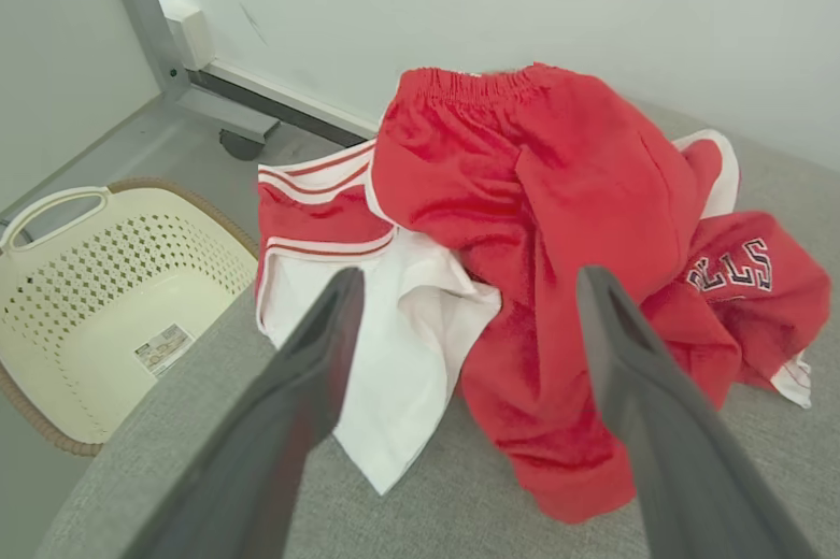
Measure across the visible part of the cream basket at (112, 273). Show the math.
Physical size ≈ 26.7 cm
Edge pixels: (4, 393), (183, 195)
Size in pixels = sqrt((183 - 4)^2 + (393 - 195)^2) = 267 px
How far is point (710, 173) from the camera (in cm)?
25.3
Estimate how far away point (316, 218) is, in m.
0.287
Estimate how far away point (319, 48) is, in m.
0.708
